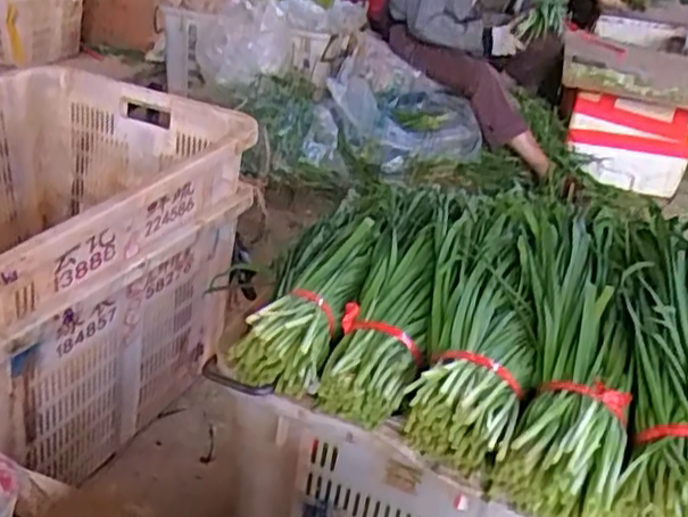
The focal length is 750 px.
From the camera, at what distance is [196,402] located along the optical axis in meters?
1.297

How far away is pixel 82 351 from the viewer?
3.057ft

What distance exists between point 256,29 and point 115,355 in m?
1.446

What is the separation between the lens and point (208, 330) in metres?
1.262

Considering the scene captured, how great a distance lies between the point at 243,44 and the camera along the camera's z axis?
219.6cm

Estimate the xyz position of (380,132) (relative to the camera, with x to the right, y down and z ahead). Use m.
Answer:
(0.104, -0.366, 2.221)

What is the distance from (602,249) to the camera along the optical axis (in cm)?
86.8

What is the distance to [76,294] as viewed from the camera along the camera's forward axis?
87.9 centimetres

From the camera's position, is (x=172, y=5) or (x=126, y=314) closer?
(x=126, y=314)

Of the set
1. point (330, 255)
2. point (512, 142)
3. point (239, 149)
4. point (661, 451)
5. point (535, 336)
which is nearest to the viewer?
point (661, 451)

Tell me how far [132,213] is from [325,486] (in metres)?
0.404

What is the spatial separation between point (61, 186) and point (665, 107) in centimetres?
170.9

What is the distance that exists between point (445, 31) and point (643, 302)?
173.2 cm

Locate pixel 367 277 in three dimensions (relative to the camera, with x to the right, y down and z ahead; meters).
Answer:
(0.026, 0.021, 0.851)

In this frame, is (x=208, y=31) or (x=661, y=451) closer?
(x=661, y=451)

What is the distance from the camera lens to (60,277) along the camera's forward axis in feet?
2.777

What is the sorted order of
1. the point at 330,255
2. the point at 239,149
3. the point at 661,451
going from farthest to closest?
the point at 239,149 → the point at 330,255 → the point at 661,451

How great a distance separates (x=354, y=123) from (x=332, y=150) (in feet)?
0.523

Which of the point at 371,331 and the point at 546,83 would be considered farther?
the point at 546,83

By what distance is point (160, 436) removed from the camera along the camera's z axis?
3.885ft

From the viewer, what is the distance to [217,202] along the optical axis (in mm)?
1143

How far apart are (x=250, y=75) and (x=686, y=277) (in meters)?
1.649

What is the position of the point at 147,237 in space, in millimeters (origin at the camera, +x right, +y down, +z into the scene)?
(-264, -28, 993)
